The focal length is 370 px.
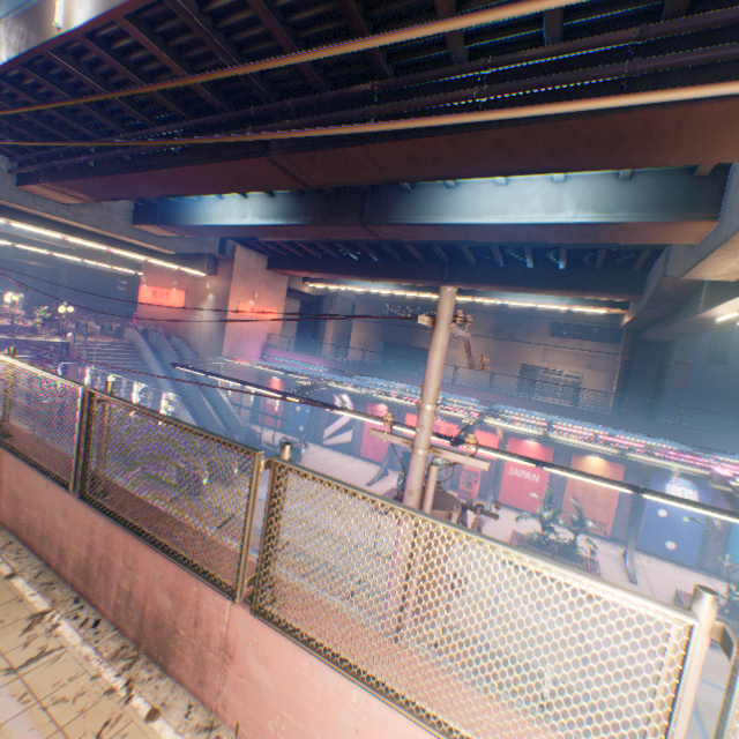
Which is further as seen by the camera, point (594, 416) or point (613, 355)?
point (613, 355)

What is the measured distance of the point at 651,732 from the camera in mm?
1637

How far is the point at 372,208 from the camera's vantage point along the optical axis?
590 inches

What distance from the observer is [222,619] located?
2.94 metres

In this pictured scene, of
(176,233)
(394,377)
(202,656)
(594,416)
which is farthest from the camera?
(394,377)

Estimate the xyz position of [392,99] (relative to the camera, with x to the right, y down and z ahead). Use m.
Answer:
(0.53, -6.30, 8.63)

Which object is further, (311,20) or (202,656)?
(311,20)

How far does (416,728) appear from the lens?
7.14 feet

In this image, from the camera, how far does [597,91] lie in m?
6.71

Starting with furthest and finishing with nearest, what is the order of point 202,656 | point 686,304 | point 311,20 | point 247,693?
point 686,304 > point 311,20 > point 202,656 > point 247,693

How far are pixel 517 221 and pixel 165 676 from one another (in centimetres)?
1373

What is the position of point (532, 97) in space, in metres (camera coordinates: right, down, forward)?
(3.19, -5.31, 7.22)

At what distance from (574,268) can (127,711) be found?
24597 millimetres

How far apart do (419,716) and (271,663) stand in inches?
45.7

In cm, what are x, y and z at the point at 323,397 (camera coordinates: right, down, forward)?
(-376, 234, 3050)

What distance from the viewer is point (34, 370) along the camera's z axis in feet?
14.6

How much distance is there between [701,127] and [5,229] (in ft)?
132

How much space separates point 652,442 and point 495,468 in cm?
931

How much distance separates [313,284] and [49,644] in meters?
36.0

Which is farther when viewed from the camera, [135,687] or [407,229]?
[407,229]

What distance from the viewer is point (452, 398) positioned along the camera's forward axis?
1855 cm

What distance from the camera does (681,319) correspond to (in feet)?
57.0

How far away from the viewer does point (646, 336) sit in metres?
25.1
